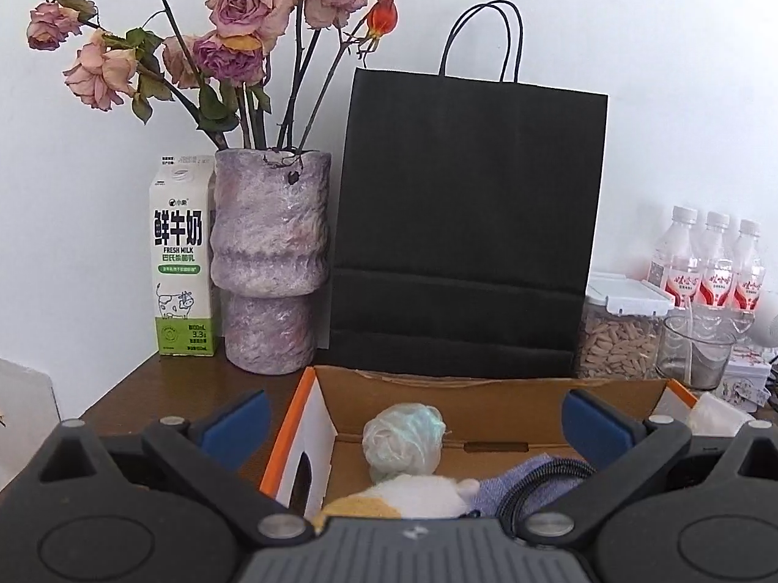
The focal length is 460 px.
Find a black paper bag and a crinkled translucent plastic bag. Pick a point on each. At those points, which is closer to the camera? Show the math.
Black paper bag: at (470, 186), depth ~ 42.9 cm
Crinkled translucent plastic bag: at (402, 440), depth ~ 30.2 cm
Compare the depths: 30.2 < 42.9
Closer: crinkled translucent plastic bag
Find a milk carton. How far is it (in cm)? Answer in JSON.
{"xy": [181, 195], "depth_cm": 44.7}
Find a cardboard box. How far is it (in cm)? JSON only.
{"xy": [500, 424], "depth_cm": 37.7}
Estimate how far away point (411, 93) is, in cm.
41.6
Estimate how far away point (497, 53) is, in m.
0.49
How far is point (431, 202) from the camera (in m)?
0.43
